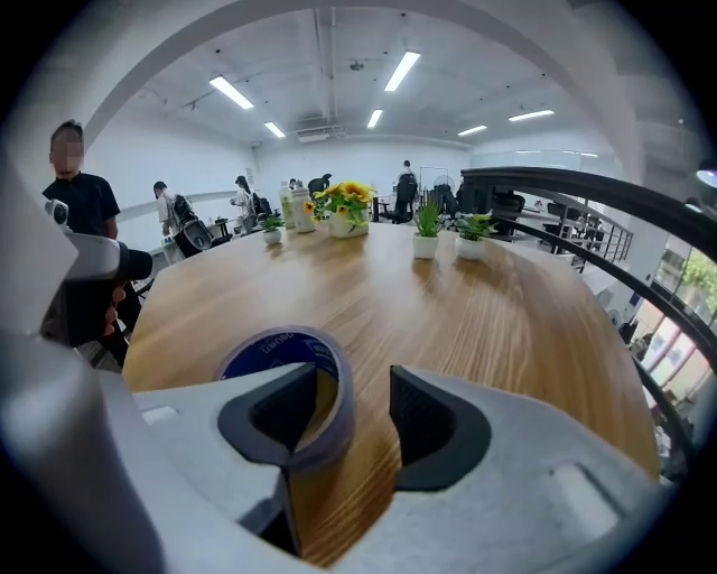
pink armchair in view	False.
